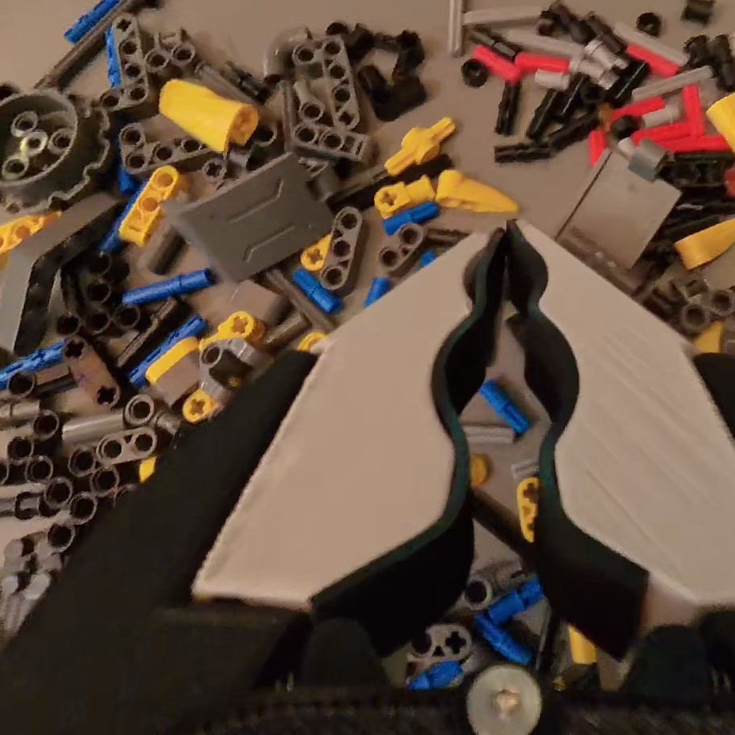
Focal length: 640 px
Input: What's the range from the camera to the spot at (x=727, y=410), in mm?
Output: 78 mm
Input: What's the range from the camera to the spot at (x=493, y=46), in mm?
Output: 177 mm
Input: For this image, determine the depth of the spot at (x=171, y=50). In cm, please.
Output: 20.0 cm
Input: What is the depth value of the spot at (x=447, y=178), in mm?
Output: 171 mm
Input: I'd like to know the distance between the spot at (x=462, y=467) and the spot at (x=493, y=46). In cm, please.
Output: 14.7 cm
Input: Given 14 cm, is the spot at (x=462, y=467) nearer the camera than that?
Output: Yes
